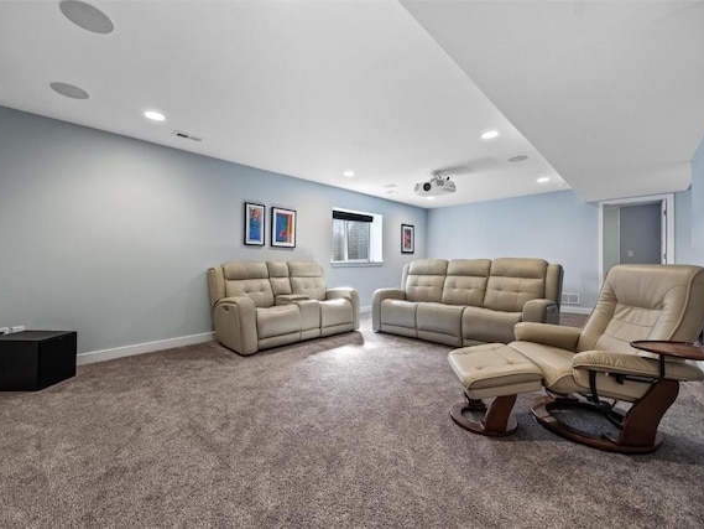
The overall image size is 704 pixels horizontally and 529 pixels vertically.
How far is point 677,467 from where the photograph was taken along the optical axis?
1669mm

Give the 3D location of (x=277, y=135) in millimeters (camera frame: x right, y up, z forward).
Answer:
(-784, 1350, 3422)

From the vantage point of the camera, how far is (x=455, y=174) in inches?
198

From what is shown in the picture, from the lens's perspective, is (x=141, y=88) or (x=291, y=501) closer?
(x=291, y=501)

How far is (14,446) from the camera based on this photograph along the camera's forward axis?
171 centimetres

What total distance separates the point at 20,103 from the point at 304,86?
244 centimetres

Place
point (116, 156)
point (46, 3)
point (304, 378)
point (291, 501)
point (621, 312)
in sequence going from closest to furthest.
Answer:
point (291, 501), point (46, 3), point (621, 312), point (304, 378), point (116, 156)

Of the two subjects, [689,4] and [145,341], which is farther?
[145,341]

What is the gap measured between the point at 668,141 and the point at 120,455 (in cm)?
479

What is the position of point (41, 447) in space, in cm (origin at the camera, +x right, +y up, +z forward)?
(-168, -99, 171)

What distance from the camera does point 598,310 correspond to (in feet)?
7.87

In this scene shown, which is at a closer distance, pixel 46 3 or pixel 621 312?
pixel 46 3

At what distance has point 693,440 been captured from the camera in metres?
1.93

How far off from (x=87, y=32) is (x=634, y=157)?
481cm

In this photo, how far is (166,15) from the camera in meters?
1.74

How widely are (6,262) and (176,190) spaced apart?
164 centimetres

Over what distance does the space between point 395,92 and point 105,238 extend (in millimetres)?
3114

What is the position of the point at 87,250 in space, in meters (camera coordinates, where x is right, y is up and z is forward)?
(-2.61, 0.13, 3.14)

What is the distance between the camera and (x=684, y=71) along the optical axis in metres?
1.98

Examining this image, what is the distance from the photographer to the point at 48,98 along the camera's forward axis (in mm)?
2587

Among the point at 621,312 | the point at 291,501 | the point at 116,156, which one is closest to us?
the point at 291,501

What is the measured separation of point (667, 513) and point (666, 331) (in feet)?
2.98

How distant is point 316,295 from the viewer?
4.81 meters
